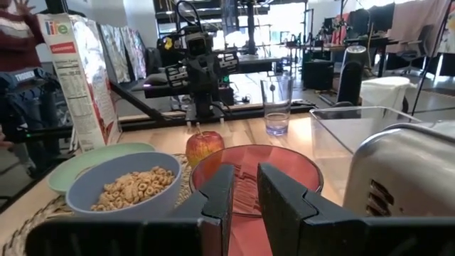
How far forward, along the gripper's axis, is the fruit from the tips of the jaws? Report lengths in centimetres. Something like 27.1 centimetres.
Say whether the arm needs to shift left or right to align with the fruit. Left.
